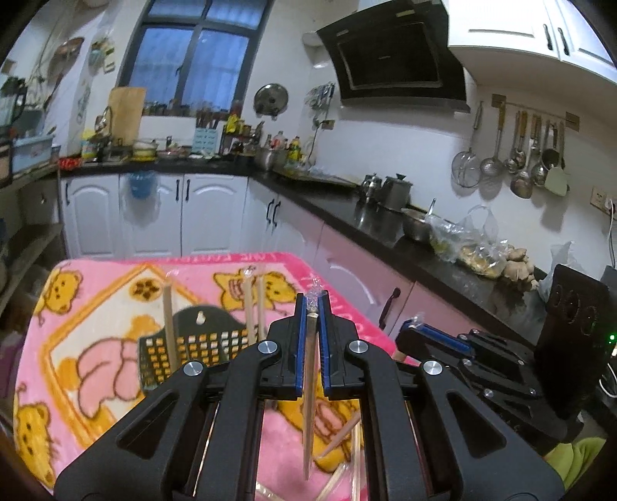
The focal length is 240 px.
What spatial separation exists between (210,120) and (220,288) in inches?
63.85

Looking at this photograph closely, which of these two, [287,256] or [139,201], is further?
[139,201]

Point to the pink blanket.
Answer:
[96, 308]

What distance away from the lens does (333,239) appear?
76.0 centimetres

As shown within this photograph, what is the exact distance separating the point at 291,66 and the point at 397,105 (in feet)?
3.844

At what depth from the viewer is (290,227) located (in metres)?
1.007

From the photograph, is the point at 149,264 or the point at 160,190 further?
the point at 160,190

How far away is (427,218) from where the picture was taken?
0.562 metres

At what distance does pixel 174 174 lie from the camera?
1171 millimetres

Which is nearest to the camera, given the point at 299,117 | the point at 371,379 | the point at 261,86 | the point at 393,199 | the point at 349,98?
the point at 371,379

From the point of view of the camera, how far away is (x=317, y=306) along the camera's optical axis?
0.106 m

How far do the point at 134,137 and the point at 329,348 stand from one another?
6.426 feet

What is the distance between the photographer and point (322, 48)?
161.2 cm

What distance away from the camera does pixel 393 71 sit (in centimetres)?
91.4

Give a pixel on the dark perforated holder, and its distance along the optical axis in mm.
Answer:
(201,343), 270 mm

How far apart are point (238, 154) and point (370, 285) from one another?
1.423 meters

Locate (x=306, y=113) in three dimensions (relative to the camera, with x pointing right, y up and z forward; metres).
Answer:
(-0.012, 1.129, 1.819)

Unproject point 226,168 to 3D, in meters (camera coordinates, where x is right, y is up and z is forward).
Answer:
(-0.491, 0.465, 1.328)

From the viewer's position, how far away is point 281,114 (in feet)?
6.004
